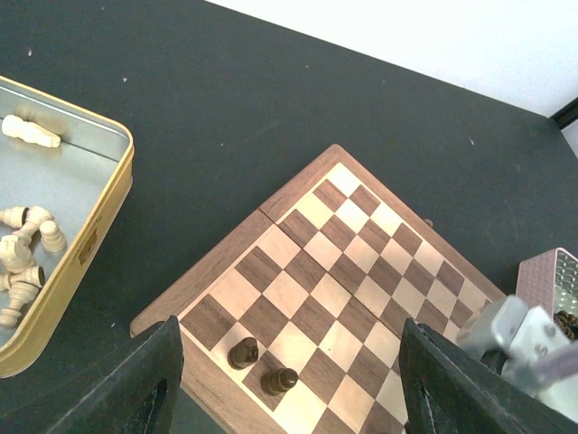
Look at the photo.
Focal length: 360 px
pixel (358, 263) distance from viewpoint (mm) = 335
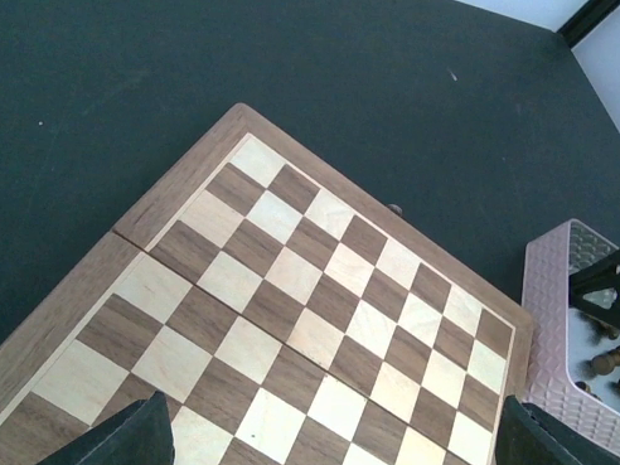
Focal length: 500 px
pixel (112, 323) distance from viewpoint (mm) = 251
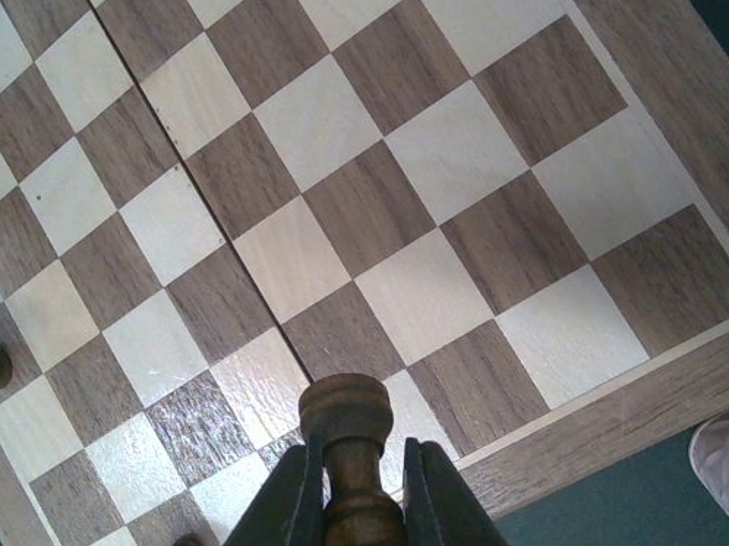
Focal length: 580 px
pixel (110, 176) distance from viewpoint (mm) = 189
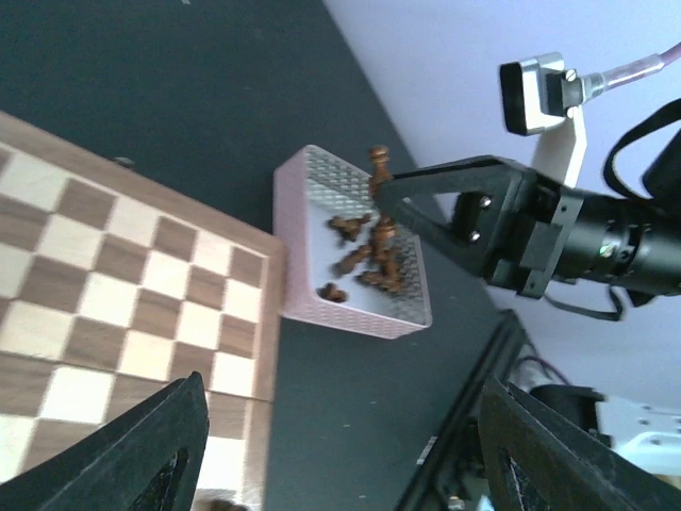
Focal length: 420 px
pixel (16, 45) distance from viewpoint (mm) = 303
